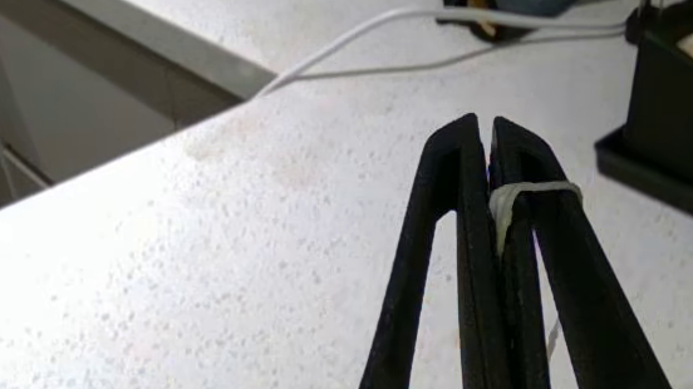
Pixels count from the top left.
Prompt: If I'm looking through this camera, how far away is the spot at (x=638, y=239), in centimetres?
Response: Roughly 42 cm.

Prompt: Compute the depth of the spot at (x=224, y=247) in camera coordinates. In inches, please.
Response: Roughly 17 in.

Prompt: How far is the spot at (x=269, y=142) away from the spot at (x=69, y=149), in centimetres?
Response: Roughly 65 cm.

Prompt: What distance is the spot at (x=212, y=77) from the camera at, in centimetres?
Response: Roughly 68 cm.

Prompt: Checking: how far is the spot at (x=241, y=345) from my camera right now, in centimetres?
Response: Roughly 38 cm.

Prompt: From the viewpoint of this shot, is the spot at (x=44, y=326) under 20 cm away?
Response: No.

